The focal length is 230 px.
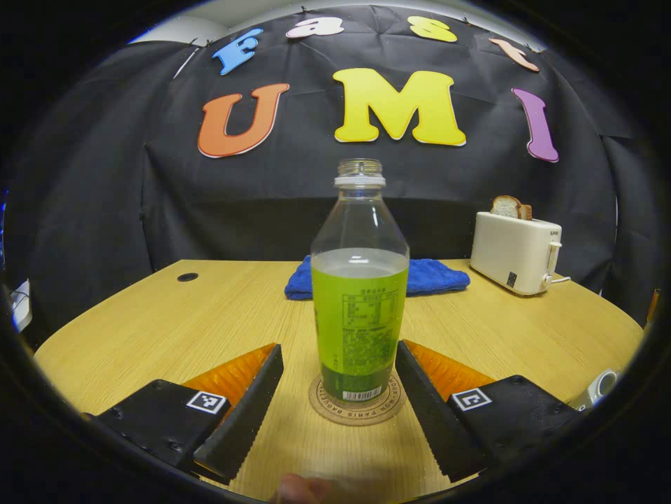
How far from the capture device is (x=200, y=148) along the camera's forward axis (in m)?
0.504

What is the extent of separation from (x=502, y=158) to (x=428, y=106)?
0.254m

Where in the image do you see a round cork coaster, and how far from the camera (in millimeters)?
(328, 413), 130 millimeters

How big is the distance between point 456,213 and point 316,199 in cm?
33.6

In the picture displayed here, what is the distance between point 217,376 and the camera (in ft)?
0.296

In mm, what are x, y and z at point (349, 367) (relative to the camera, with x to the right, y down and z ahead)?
(8, 81, 121)

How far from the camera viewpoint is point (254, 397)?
0.267 feet

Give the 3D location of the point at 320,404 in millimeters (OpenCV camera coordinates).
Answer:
(-12, 138, 139)

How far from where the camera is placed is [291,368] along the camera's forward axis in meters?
0.191

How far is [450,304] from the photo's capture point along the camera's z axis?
307mm

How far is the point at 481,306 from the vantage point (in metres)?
0.291

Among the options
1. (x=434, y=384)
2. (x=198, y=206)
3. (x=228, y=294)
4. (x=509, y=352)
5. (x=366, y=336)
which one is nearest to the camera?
(x=434, y=384)

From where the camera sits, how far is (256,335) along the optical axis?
9.58 inches

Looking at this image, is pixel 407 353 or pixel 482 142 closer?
pixel 407 353

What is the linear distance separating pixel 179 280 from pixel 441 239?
0.620 meters

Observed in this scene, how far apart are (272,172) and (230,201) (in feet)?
0.465

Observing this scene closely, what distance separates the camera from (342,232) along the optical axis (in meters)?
0.113

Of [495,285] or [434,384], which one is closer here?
[434,384]
